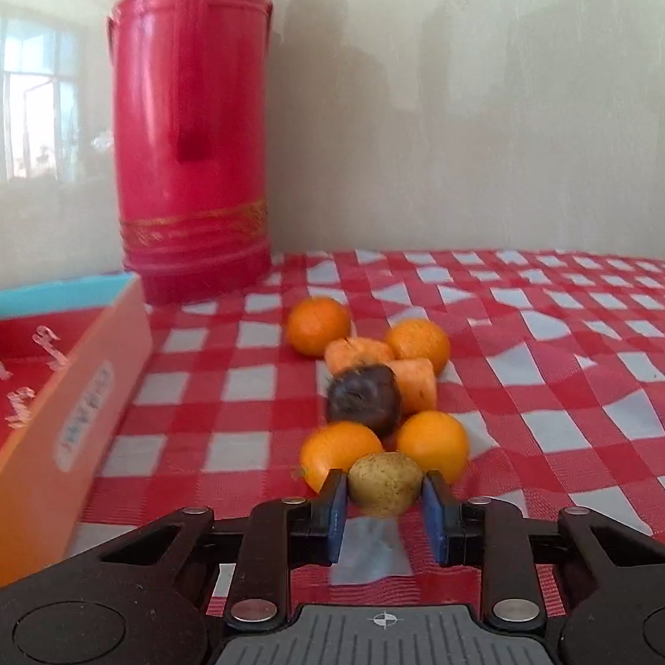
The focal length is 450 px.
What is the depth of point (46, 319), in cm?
25.5
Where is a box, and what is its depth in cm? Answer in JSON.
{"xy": [21, 383], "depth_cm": 23.6}
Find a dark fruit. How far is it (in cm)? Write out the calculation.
Location: (363, 393)
Endpoints: (329, 385), (401, 407)
Size in the image = √((401 − 329)² + (407 − 385)²) = 75 px
True size ≈ 3.6 cm
Distance from the camera = focal length × true size ÷ size in the image = 450 × 3.6 ÷ 75 = 21.6 cm
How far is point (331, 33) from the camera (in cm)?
38.6
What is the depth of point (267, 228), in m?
0.40
